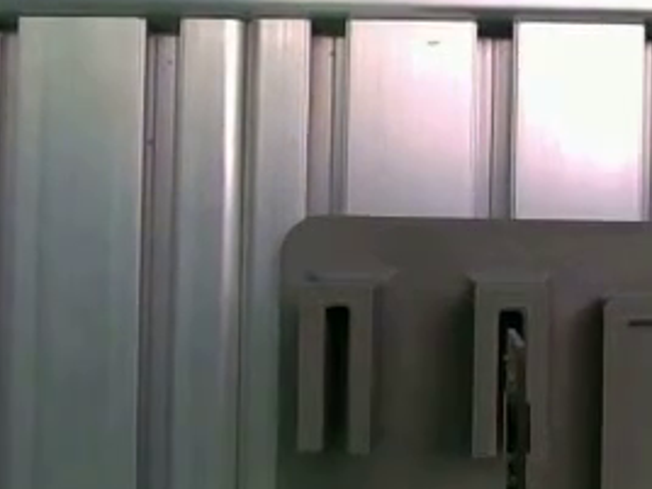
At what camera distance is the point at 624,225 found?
212mm

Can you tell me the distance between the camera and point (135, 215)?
9.27 inches

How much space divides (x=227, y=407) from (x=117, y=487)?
0.106 ft

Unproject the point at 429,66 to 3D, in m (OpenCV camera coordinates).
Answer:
(0.025, -0.042, 0.226)

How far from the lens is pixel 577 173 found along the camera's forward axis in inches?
8.69

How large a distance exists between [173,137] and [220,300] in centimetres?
4.0

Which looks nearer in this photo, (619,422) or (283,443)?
(619,422)

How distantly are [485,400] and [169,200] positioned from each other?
0.090 metres

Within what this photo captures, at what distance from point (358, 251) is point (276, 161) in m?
0.030

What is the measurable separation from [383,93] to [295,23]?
0.027 m

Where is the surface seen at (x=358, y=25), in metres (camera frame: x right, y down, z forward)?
(0.008, -0.052, 0.228)

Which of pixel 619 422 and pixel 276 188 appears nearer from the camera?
pixel 619 422

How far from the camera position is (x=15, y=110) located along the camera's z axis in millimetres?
241

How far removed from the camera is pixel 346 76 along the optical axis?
23.0 cm

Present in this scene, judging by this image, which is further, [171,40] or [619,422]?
[171,40]

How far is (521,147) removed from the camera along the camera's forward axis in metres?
0.223

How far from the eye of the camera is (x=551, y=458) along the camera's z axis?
21.5 centimetres

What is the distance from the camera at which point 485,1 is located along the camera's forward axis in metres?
0.224

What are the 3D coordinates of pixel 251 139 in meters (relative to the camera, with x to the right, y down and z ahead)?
(-0.017, -0.025, 0.232)

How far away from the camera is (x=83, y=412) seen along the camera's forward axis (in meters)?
0.237

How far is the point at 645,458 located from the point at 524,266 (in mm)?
50
